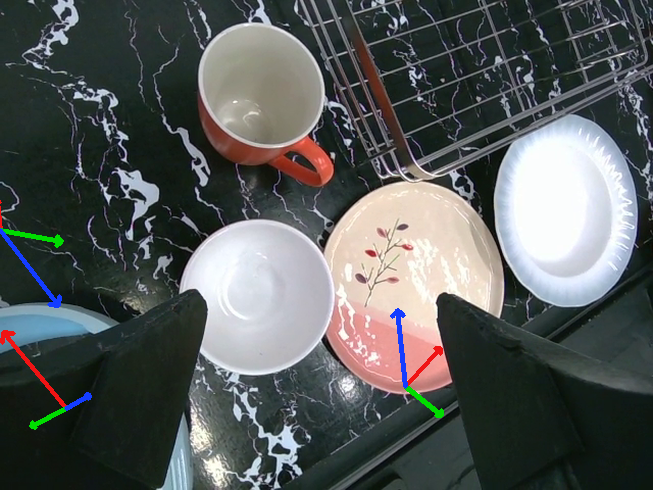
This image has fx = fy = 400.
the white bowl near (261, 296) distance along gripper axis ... 10.8 cm
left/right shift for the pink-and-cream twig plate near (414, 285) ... right by 8.8 cm
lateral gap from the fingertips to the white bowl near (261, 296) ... left by 5.6 cm
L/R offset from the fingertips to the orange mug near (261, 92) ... left by 5.4 cm
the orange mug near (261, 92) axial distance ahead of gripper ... 22.7 cm
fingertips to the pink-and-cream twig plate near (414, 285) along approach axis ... 15.0 cm
